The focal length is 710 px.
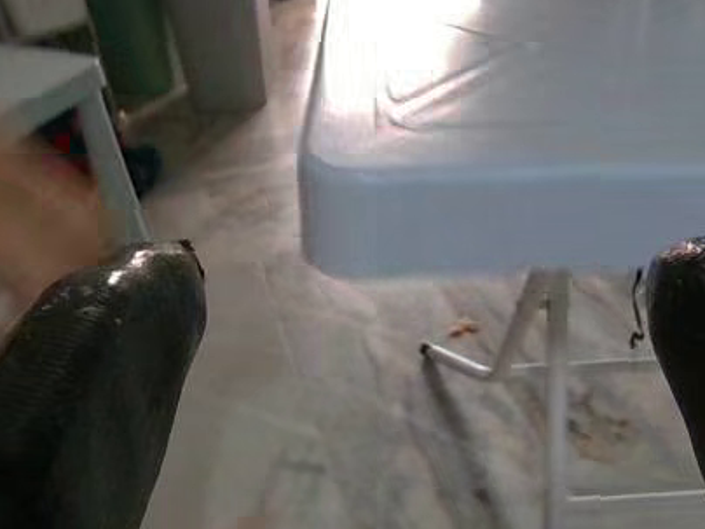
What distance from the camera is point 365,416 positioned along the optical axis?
1.093m

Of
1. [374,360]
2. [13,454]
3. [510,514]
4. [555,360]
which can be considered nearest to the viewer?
[13,454]

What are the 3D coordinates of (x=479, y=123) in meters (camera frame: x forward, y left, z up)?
(0.264, -0.048, 0.053)

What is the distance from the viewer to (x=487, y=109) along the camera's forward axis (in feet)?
0.902

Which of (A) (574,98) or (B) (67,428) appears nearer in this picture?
(B) (67,428)

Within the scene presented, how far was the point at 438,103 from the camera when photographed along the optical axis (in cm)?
28.1

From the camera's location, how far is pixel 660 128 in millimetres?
255

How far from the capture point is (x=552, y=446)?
769 mm

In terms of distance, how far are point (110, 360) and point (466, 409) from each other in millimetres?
1056

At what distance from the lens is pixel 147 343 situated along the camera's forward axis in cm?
8.2

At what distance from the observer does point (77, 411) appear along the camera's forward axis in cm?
6.6

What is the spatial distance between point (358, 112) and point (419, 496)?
799mm

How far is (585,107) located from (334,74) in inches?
4.28

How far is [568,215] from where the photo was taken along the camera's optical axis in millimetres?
233

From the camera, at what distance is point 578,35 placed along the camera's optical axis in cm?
34.8

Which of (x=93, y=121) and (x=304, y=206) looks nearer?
(x=304, y=206)

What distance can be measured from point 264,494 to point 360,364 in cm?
27.7

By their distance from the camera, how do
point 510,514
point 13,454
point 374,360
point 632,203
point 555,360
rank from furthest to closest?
point 374,360 → point 510,514 → point 555,360 → point 632,203 → point 13,454

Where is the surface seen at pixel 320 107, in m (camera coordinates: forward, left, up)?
(0.282, 0.013, 0.063)

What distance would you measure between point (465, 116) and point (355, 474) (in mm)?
819

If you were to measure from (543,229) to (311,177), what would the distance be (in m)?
0.080

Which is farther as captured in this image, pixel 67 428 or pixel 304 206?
pixel 304 206

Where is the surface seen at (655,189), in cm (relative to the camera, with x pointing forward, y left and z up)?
(22.8, -9.9, 2.5)
